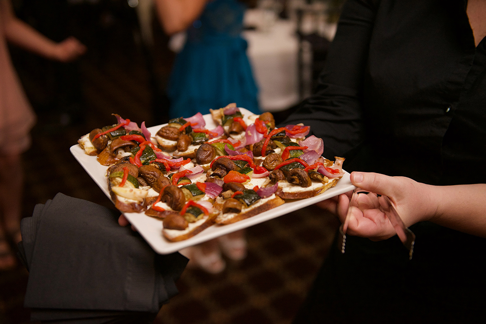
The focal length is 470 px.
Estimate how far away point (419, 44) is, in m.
0.70
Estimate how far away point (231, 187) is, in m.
0.63
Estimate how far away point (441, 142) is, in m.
0.68
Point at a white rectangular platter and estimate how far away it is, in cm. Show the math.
Pixel: (214, 230)
Edges: (101, 189), (352, 189)
Size in pixels = 352 - 101 = 251 px
Real size ~ 30.9 cm
Distance from the camera = focal length * real size / size in pixels = 470 * 30.9 / 251 = 57.9 cm
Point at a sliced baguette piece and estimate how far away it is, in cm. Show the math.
Pixel: (250, 210)
Edges: (216, 222), (283, 199)
Size in pixels = sqrt((283 - 216)**2 + (222 - 199)**2) = 71 px
Real size ~ 9.1 cm
Distance from the camera = focal length * real size / size in pixels = 470 * 9.1 / 71 = 60.2 cm
